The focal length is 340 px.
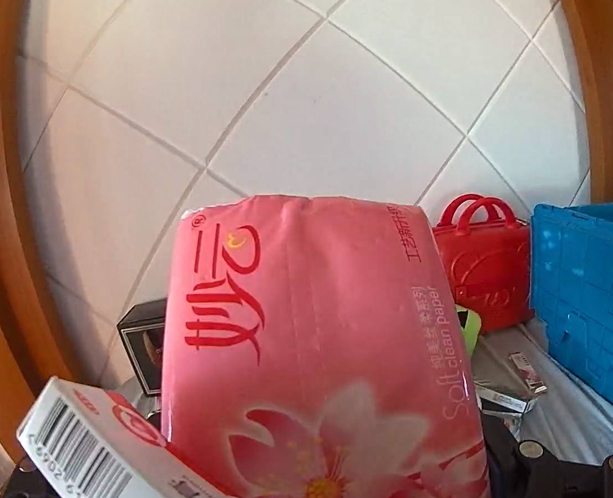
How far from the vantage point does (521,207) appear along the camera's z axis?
789 millimetres

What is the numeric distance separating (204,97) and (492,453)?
0.73 metres

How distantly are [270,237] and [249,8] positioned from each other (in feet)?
2.45

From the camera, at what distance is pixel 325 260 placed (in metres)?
0.09

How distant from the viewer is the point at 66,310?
690mm

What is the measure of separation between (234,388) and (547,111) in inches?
41.59

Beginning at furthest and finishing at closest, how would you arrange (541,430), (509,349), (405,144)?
(405,144)
(509,349)
(541,430)

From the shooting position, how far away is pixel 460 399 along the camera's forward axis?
0.235 feet

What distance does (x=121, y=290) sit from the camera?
70.3 cm

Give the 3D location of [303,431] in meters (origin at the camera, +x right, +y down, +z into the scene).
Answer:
(-0.001, 0.040, 0.068)

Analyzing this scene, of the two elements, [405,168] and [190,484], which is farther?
[405,168]

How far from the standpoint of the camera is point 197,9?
589 millimetres

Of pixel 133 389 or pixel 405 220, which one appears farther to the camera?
pixel 133 389

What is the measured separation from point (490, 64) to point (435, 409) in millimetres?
922

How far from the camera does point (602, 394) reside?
36.7 cm

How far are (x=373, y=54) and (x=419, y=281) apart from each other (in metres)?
0.74

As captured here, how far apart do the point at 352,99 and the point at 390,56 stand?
146mm

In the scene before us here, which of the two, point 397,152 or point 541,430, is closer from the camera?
point 541,430

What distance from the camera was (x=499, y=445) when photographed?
0.07 meters

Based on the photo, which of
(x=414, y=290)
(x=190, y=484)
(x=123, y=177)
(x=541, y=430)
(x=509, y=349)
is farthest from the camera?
(x=123, y=177)

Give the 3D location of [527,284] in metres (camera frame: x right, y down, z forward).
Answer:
(0.482, 0.064, 0.630)

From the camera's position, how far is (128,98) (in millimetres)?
615

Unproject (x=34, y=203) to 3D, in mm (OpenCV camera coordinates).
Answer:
(-654, -132, 623)
